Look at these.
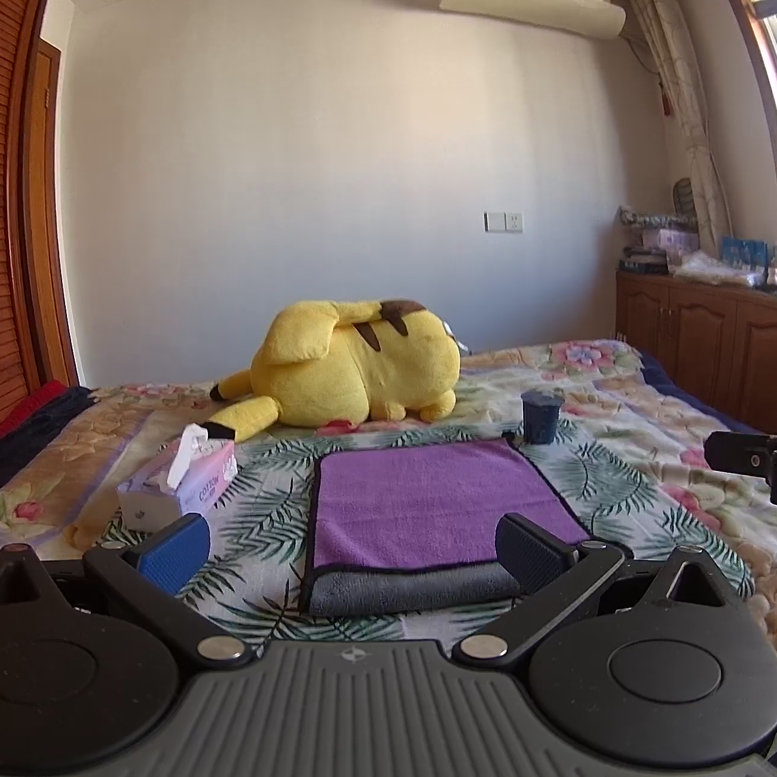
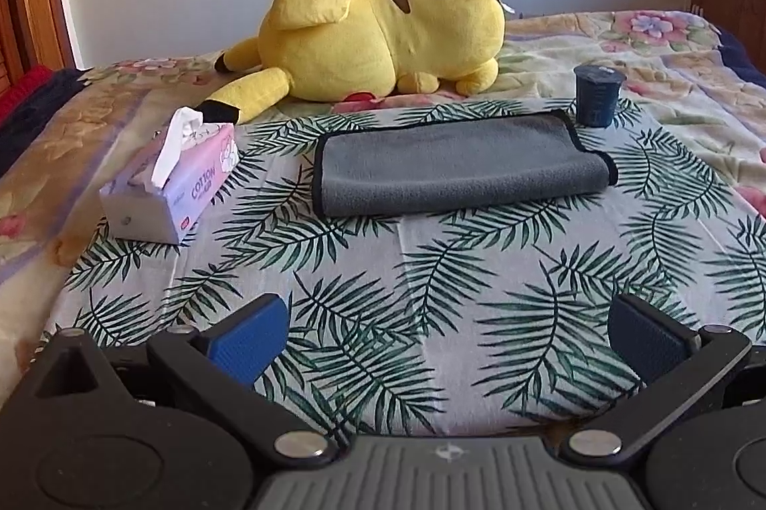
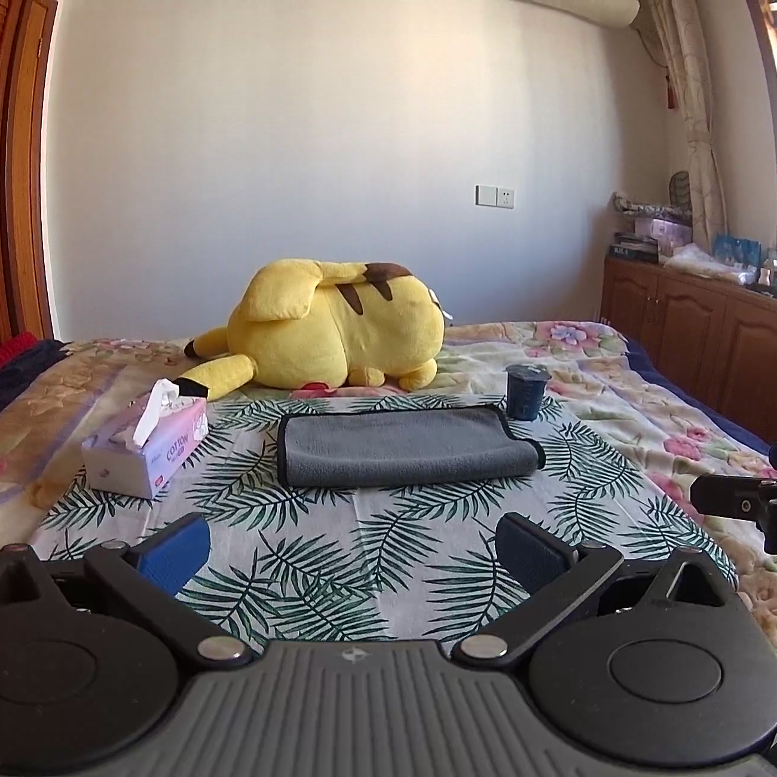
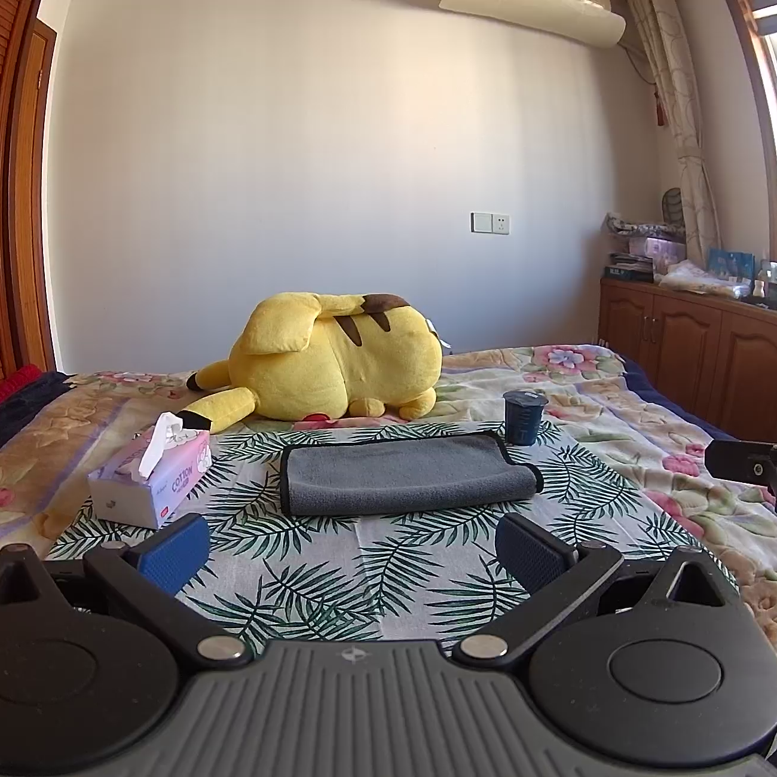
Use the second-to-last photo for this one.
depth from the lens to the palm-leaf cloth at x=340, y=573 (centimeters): 33.2
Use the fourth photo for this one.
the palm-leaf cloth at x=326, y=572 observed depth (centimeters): 36.3
